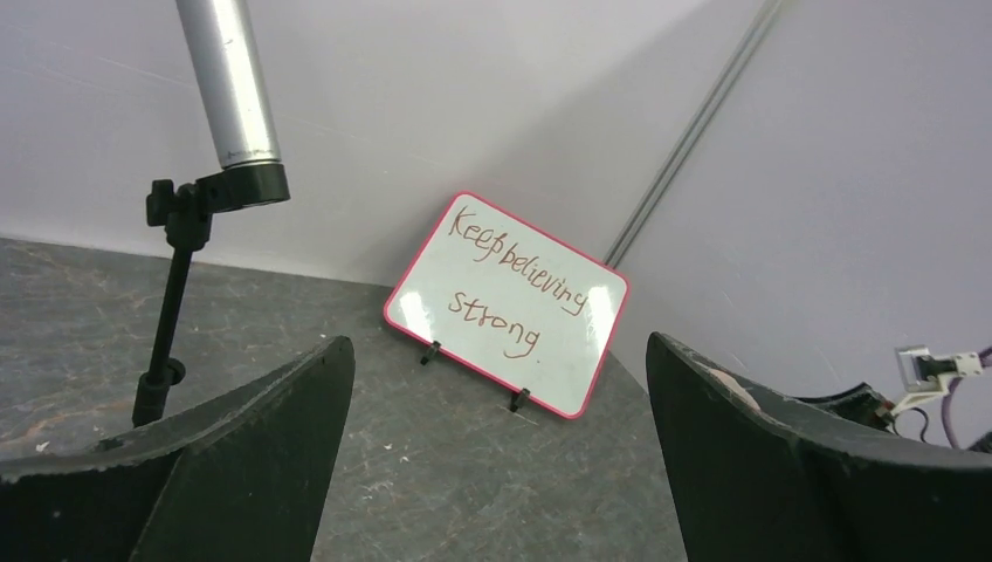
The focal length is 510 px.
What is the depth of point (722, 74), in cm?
101.3
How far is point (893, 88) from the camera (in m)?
0.784
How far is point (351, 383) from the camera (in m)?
0.147
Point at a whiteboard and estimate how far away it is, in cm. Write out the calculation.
Pixel: (504, 295)
Edge pixels: (419, 252), (605, 352)
Apparent size = sqrt((605 - 419)**2 + (352 - 252)**2) = 211 px
Physical size ~ 34.5 cm
Depth = focal length * physical size / apparent size = 510 * 34.5 / 211 = 83.4 cm
